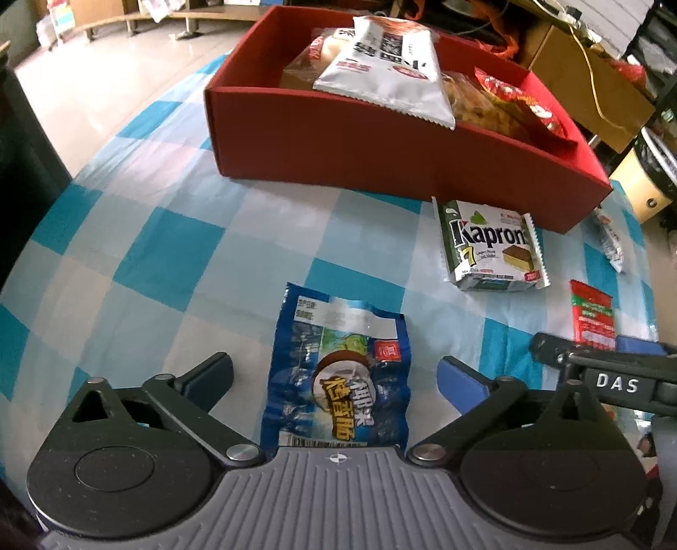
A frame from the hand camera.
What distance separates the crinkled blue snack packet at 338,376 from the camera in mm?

From the lens, the crinkled blue snack packet at 338,376 is about 141 mm away.

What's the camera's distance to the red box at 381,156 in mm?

The z-distance from the camera to the red box at 381,156 is 170 mm.

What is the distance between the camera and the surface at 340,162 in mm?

The camera sees the surface at 340,162 at a depth of 176 mm.

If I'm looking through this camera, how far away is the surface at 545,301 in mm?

From the look of it, the surface at 545,301 is 192 mm from the camera.

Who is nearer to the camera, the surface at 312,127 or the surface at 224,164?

Comparing the surface at 312,127 and the surface at 224,164, the smaller distance from the camera belongs to the surface at 312,127.

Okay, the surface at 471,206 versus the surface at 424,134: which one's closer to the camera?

Between the surface at 471,206 and the surface at 424,134, the lens is nearest to the surface at 424,134.

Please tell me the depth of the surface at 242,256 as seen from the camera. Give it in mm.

The surface at 242,256 is at a depth of 171 mm.

